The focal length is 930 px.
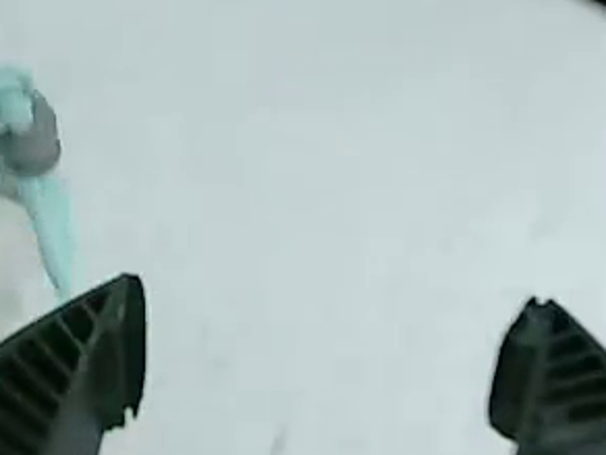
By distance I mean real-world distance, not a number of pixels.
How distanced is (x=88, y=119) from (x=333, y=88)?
0.387 ft

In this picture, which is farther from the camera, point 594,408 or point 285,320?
point 285,320

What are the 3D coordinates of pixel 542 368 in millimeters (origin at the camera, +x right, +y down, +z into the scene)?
(27, 16, 113)

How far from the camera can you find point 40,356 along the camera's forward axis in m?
0.118

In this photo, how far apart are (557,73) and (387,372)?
187 millimetres

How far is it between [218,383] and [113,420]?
247 millimetres

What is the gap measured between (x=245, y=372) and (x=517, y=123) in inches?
7.35

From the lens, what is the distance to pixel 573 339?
11.8 cm

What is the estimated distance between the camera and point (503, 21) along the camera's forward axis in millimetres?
489

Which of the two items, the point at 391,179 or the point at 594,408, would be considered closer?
the point at 594,408

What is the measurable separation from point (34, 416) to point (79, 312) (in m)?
0.026

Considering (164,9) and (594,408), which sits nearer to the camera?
(594,408)

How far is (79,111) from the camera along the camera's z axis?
40.7 cm

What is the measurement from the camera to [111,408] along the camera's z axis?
13.0 centimetres

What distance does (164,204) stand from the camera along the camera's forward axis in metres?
0.400

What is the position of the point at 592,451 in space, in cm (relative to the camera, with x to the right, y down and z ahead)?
(2.8, 2.2, 9.9)

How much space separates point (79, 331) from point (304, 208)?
11.40 inches

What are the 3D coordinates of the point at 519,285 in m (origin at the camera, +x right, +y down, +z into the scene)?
(0.094, 0.025, 0.429)

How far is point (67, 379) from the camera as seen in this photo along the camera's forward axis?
115 mm

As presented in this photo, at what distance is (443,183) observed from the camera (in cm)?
44.0

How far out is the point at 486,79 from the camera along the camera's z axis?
47.1cm
